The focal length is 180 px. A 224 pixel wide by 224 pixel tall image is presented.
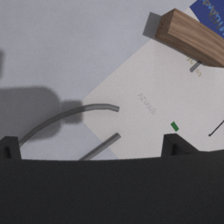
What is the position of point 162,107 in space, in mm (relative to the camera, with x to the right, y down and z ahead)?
(67, -5, 238)

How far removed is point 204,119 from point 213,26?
0.139 metres

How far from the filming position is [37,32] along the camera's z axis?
191 millimetres

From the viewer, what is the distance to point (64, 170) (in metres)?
0.037

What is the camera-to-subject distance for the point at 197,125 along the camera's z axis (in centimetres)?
25.4

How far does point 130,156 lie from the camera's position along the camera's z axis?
0.821ft

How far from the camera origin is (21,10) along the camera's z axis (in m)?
0.180

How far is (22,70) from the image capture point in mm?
200

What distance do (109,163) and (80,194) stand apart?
12 mm

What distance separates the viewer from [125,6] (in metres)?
0.198

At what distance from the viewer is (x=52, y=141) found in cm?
22.9

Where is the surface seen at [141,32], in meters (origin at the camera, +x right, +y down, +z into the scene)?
(0.038, -0.098, 0.209)

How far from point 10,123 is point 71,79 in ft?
0.333

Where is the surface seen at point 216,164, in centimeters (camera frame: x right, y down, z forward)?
(2.6, 1.3, 3.9)

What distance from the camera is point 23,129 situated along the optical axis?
21.9 centimetres

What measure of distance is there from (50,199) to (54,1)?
0.732 feet
